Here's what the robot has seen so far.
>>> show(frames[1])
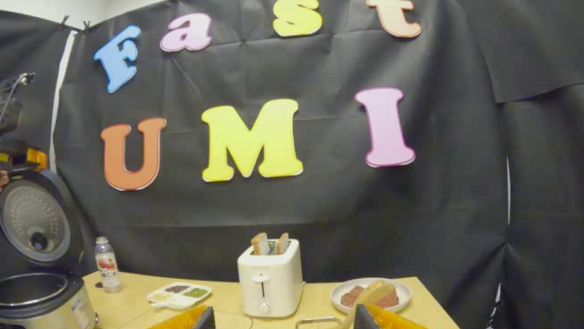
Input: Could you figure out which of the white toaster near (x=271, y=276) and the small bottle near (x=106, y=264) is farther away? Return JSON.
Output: {"estimate": "small bottle"}
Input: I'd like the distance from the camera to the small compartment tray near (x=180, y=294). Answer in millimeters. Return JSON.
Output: {"estimate_mm": 712}
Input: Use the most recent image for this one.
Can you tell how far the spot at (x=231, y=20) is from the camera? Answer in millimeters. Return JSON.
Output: {"estimate_mm": 1102}
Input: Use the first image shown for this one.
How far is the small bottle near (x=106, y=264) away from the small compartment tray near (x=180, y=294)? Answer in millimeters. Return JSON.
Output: {"estimate_mm": 259}
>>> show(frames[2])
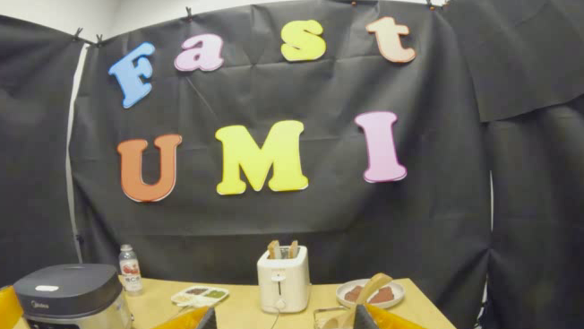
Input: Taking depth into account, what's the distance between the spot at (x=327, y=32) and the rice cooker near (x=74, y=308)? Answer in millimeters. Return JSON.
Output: {"estimate_mm": 1462}
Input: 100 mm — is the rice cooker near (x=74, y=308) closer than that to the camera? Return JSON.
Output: {"estimate": false}
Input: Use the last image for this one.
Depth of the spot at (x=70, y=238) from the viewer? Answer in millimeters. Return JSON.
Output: {"estimate_mm": 996}
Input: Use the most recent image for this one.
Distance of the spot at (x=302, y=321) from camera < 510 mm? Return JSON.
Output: {"estimate": false}
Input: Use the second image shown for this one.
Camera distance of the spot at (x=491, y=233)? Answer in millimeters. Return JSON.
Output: {"estimate_mm": 957}
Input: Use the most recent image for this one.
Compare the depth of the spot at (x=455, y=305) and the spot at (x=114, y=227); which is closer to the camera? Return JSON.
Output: {"estimate": "spot at (x=455, y=305)"}
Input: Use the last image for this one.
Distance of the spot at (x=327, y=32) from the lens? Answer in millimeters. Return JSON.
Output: {"estimate_mm": 1244}
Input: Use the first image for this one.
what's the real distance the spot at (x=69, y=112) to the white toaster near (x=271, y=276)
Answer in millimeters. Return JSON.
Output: {"estimate_mm": 1241}
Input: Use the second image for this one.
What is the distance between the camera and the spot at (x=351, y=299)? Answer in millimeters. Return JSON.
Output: {"estimate_mm": 728}
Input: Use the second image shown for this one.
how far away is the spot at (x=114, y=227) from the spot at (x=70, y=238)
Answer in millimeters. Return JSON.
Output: {"estimate_mm": 251}
